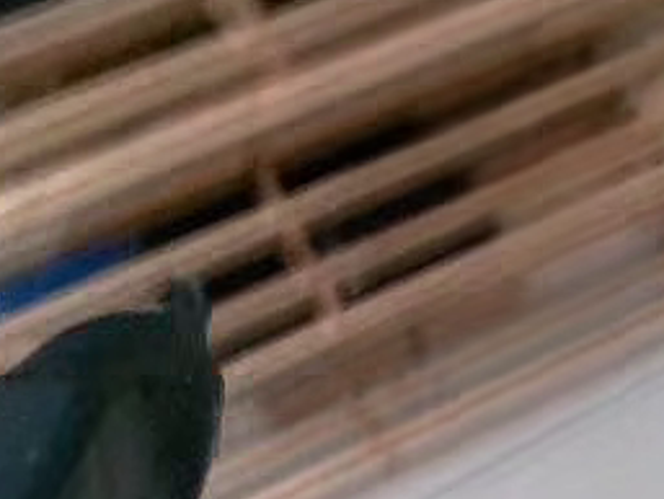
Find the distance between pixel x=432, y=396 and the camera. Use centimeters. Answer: Roughly 78.3 cm.
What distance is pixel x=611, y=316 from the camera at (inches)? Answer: Roughly 31.3 in.
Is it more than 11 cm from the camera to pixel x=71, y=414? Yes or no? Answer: No.
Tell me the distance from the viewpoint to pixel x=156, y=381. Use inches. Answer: Roughly 3.3 in.
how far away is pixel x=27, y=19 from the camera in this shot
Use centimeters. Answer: Roughly 35.7 cm.
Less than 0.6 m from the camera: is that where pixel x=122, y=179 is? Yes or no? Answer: Yes.
